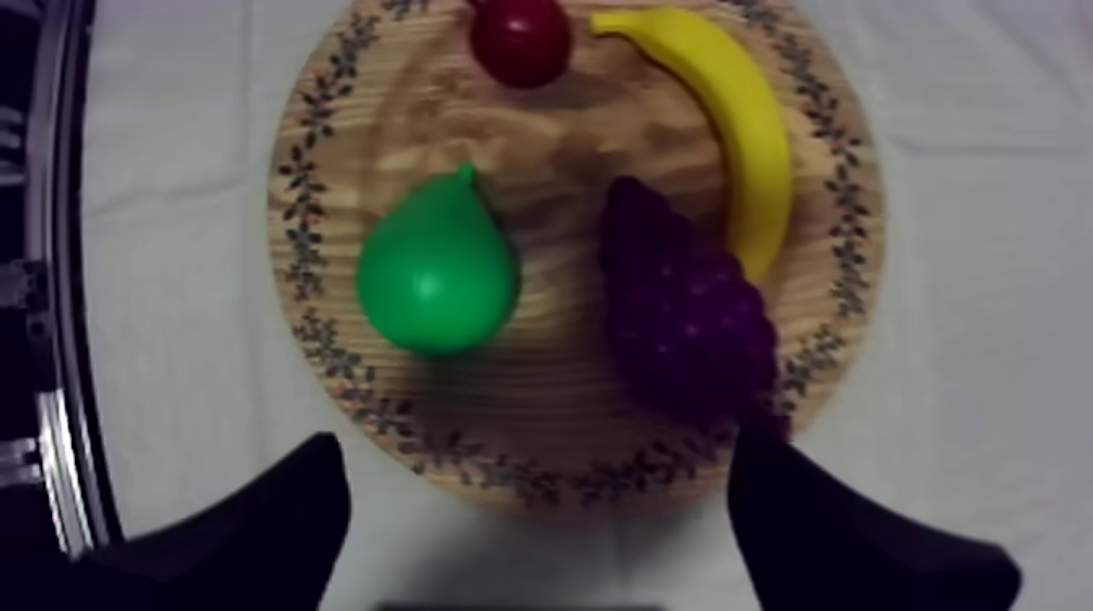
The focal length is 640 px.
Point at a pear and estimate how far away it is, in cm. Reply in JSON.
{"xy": [435, 273], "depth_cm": 23.1}
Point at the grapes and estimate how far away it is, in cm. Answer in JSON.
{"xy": [683, 317], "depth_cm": 24.4}
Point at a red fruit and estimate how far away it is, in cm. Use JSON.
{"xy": [521, 43], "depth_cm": 25.9}
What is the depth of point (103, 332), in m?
0.286
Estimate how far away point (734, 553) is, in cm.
29.1
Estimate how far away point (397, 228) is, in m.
0.238
